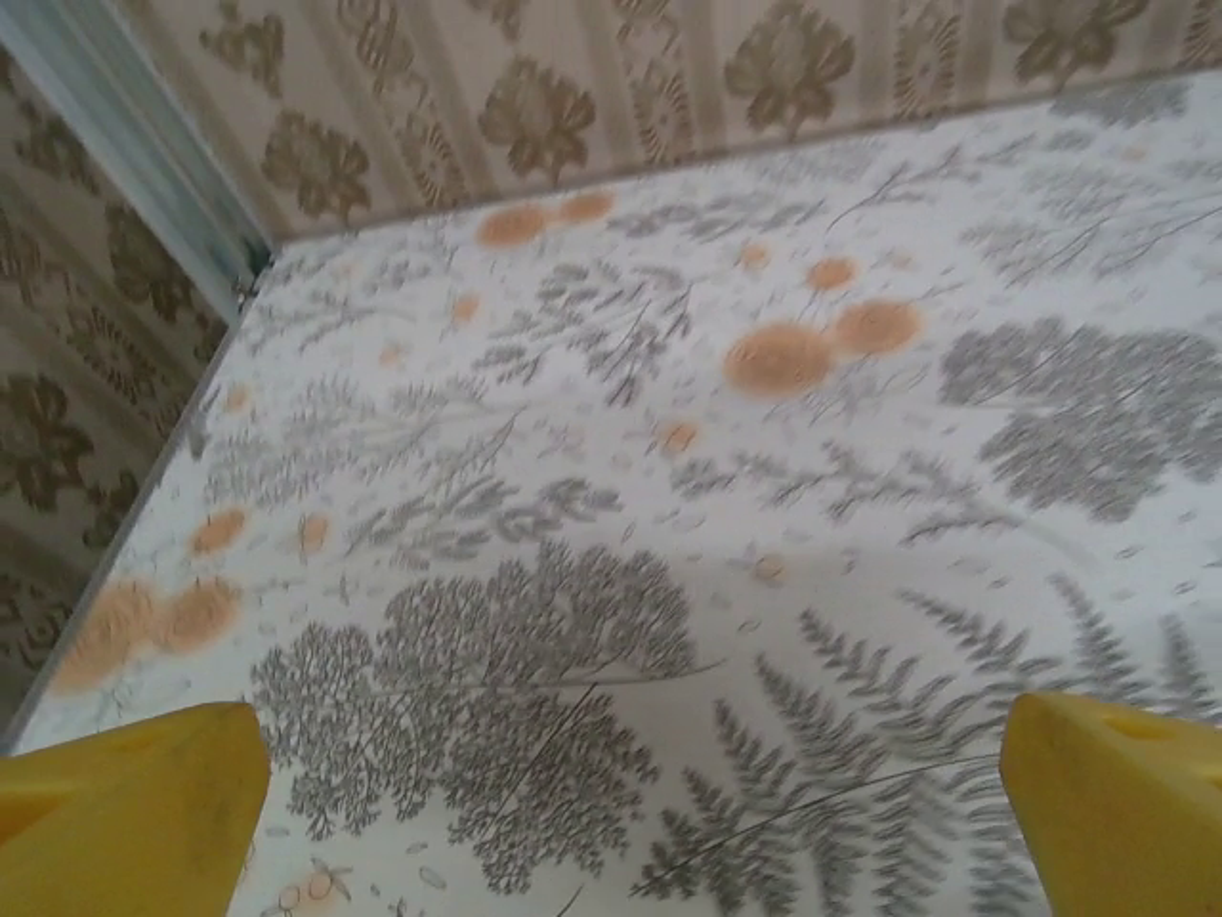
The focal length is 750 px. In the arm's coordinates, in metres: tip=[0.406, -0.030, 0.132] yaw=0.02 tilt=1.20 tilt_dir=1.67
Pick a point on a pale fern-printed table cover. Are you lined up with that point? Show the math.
Pale fern-printed table cover: pixel (631, 535)
Where the gripper would land if lowered vertically: below the image
Gap right in the image ≈ -0.022 m
Gap up in the image ≈ 0.116 m
Image right, in the arm's axes = (cos(yaw), sin(yaw)) = (cos(0.02), sin(0.02)) = (1.000, 0.020)
Image up, in the arm's axes = (-sin(yaw), cos(yaw)) = (-0.020, 1.000)
Move = gap right × image right + gap up × image up = -0.022 × (1.000, 0.020) + 0.116 × (-0.020, 1.000) = (-0.024, 0.116) m
Target = tip + move = (0.406, -0.030) + (-0.024, 0.116) = (0.382, 0.086) m
Distance to move = √((-0.024)² + 0.116²) = 0.118 m
Lined up (within 0.02 m)? 0.118 ≥ 0.02, so no
